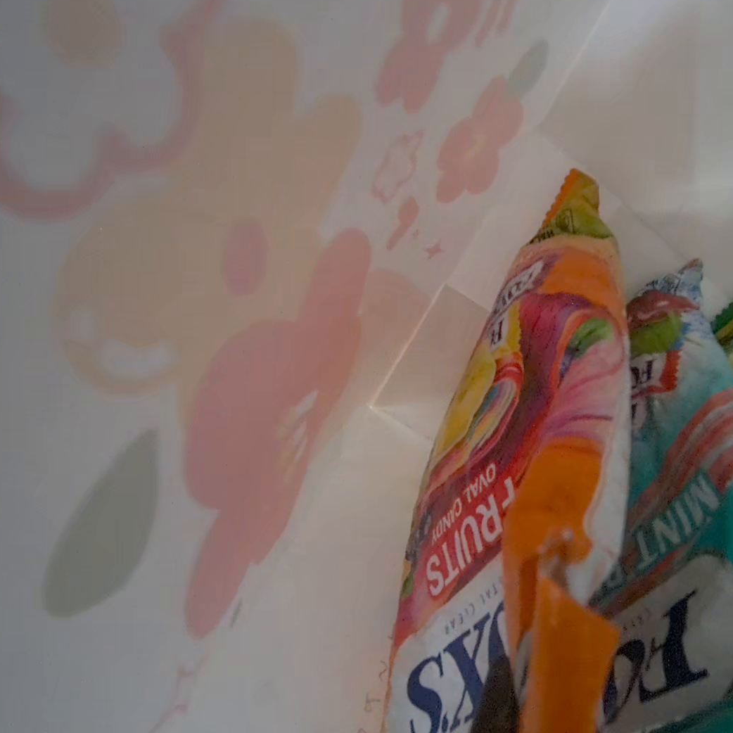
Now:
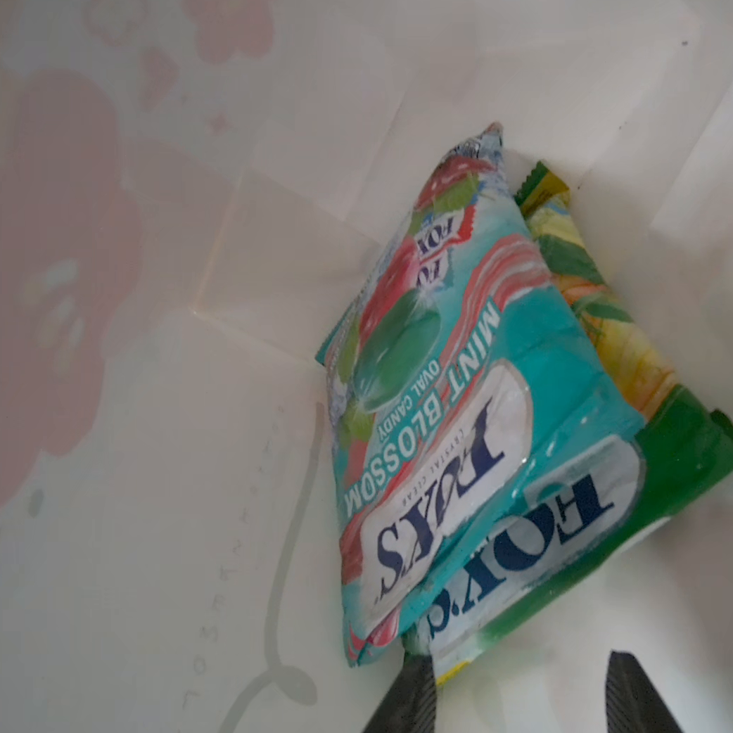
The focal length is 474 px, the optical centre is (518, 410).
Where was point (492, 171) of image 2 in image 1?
[695, 311]
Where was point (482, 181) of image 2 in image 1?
[685, 322]
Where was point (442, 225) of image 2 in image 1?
[639, 368]
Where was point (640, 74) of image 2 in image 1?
out of view
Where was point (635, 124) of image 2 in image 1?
out of view
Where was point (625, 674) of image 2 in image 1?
on the gripper
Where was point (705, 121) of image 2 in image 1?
out of view
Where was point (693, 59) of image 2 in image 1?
out of view
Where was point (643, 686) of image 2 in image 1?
on the gripper
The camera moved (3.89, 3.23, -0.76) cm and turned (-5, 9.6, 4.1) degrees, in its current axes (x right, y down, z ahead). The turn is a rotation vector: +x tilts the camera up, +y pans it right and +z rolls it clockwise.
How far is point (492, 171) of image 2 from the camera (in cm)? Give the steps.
Same point in image 1: (695, 311)
Lens distortion: small, but non-square pixels can throw off triangulation
Estimated depth ≈ 17.7 cm
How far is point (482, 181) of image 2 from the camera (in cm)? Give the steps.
Same point in image 1: (685, 322)
Lens distortion: small, but non-square pixels can throw off triangulation
Estimated depth ≈ 17.2 cm
